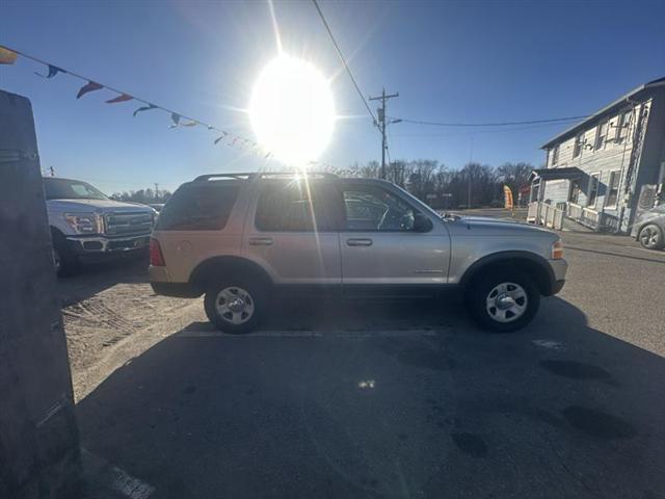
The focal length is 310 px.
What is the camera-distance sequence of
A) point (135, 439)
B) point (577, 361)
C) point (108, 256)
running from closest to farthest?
1. point (135, 439)
2. point (577, 361)
3. point (108, 256)

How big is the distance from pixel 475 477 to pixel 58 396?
2.46 metres

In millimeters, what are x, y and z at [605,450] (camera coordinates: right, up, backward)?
(1856, -1368, -2078)

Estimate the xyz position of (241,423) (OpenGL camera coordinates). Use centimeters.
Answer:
(-71, -136, -239)

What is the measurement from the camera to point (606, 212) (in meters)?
14.5

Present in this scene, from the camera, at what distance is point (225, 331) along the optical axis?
12.7 feet

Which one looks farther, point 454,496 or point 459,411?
point 459,411

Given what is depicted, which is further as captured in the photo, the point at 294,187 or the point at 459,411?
the point at 294,187

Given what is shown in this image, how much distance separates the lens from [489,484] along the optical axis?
1.86 meters

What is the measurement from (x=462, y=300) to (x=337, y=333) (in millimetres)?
1614

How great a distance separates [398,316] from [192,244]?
9.44 ft

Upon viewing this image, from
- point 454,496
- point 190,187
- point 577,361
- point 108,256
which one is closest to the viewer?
point 454,496

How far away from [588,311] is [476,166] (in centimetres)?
8011

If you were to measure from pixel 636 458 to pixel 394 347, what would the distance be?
199 centimetres

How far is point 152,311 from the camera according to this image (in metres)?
4.82

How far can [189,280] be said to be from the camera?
374 centimetres

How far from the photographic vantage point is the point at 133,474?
1.96 metres

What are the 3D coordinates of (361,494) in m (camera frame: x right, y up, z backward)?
(0.17, -1.45, -1.81)

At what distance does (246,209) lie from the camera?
11.9ft

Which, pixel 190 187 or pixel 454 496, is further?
pixel 190 187

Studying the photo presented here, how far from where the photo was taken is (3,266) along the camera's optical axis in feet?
4.51

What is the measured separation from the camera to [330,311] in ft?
15.1

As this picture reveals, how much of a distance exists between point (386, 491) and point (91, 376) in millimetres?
3006
